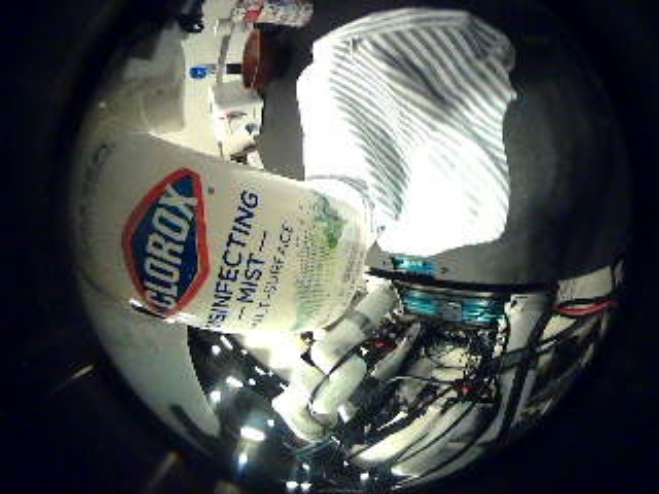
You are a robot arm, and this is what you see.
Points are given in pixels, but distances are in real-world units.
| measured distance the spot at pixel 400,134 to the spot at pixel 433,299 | 0.44 meters. |
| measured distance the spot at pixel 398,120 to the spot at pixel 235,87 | 0.68 meters. |
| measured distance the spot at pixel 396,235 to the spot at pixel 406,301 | 0.35 meters. |
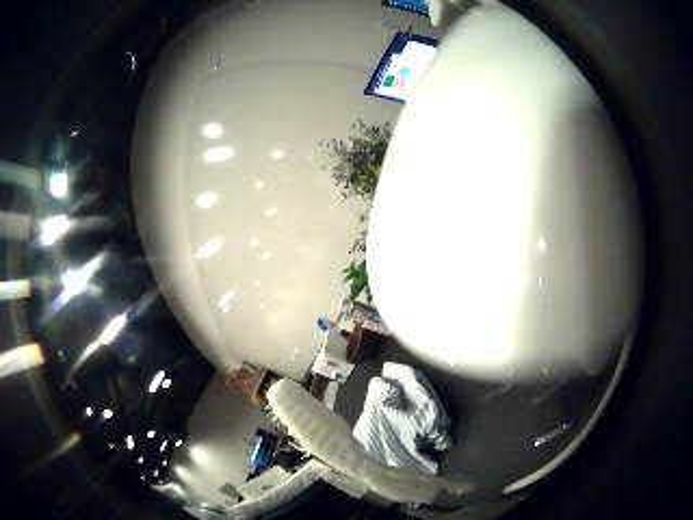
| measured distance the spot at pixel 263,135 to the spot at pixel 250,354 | 2.27 meters. |
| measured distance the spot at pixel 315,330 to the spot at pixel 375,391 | 0.79 meters. |
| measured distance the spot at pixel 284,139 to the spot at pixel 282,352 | 1.71 meters. |
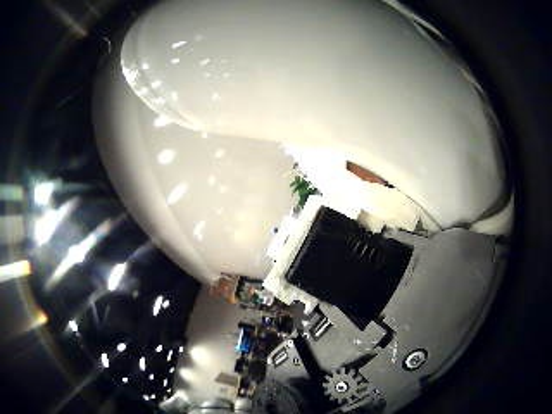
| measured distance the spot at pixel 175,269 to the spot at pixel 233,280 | 3.27 meters. |
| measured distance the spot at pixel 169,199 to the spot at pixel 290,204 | 1.18 meters. |
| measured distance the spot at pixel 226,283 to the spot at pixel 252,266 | 1.05 meters. |
